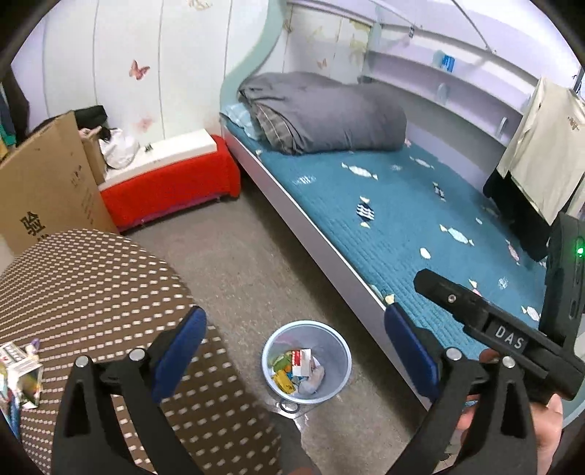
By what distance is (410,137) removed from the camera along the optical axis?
1.38 m

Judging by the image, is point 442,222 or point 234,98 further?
point 234,98

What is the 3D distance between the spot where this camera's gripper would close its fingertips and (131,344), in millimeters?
147

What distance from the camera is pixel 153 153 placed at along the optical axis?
0.98 meters

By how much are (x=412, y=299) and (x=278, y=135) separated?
30.91 inches

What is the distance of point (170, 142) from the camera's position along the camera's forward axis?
1078 millimetres

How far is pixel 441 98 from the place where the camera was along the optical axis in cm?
95.9

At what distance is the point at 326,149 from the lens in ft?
3.24

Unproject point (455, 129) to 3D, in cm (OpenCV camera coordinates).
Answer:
(105.1, -75.0, 103.8)

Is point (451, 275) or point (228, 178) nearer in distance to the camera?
point (451, 275)

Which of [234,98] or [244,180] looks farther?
[244,180]

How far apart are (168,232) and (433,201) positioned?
137.5 centimetres

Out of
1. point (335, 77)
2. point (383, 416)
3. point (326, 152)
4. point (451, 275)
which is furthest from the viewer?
point (335, 77)

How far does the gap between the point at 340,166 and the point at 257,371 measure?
35.96 inches

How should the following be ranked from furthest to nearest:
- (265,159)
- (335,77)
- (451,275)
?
(335,77)
(265,159)
(451,275)

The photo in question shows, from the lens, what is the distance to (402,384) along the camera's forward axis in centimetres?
71.8

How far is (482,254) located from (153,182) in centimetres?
153.9

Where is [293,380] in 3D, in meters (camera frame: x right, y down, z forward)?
(-0.002, 0.490, 0.701)

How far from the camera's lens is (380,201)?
79.2 centimetres

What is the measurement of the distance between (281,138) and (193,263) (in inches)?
27.98

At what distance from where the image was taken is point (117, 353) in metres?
0.13

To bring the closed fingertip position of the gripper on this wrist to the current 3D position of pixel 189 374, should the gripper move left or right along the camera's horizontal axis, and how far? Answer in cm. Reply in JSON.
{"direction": "left", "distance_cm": 7.8}

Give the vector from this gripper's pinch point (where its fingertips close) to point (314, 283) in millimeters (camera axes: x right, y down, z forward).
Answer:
(94, 146, 892)

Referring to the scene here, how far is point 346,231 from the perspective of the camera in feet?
2.17

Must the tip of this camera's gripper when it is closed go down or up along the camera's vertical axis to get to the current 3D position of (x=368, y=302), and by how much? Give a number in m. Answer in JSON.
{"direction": "down", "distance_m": 0.123}

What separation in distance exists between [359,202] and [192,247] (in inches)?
33.19

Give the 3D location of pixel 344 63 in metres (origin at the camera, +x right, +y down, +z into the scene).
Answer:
(0.387, -1.393, 1.280)
